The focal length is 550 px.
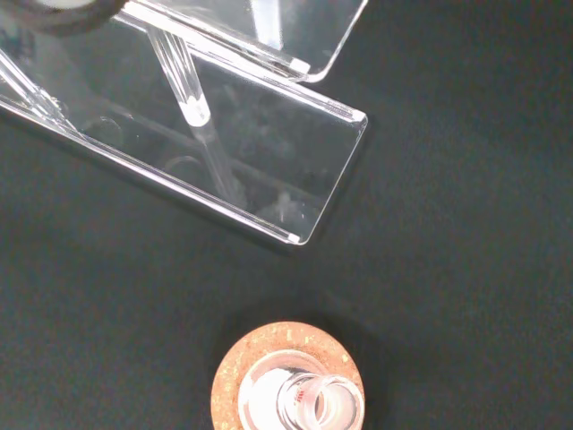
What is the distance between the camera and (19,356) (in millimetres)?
318

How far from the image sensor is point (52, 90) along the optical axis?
1.198ft

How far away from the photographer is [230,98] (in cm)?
35.9

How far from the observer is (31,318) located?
0.324 metres

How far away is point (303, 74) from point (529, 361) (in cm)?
22.8

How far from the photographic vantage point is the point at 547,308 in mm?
316

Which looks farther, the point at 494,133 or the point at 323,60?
the point at 494,133

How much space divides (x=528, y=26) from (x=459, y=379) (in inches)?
9.25

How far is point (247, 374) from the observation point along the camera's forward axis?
0.917ft

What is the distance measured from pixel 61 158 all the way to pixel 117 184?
4.2 cm

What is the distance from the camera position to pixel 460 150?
1.131 ft

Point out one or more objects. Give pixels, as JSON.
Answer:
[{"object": "clear rack", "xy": [269, 179]}]

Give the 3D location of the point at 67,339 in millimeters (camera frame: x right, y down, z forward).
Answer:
(-128, 72, 320)

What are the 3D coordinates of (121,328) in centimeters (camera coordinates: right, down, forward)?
(-9.8, 6.6, 32.1)

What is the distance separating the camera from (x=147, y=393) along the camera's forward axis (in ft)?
1.016

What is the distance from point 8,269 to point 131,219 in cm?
7.8

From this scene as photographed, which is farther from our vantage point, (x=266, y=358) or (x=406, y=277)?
(x=406, y=277)
